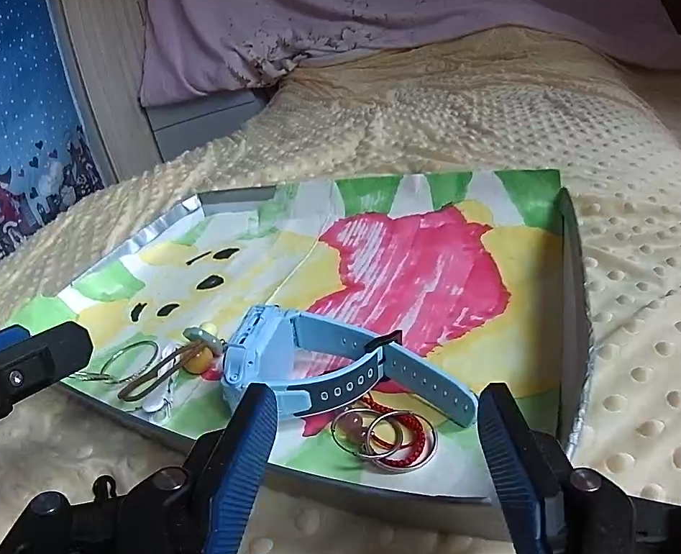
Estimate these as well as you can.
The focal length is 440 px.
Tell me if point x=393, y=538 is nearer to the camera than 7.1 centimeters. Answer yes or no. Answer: No
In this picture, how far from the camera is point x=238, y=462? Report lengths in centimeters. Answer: Maybe 8.2 centimeters.
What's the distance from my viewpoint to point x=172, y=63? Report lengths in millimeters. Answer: Around 1239 millimeters.
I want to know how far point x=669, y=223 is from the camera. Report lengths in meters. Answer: Close to 0.263 meters.
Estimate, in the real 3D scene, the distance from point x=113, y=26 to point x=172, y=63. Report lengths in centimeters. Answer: Estimated: 27.5 centimeters.
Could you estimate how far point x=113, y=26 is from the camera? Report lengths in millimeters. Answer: Looks like 1165 millimeters.
